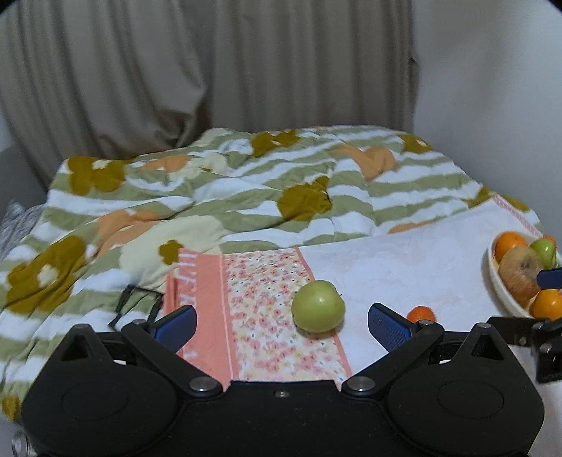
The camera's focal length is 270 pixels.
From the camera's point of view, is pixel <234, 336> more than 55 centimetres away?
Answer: No.
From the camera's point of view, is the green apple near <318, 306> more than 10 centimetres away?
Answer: Yes.
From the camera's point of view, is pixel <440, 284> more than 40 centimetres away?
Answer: No.
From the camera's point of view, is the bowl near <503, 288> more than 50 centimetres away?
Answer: No.
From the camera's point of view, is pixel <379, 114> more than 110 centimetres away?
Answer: Yes.
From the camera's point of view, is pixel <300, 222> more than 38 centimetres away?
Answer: Yes.
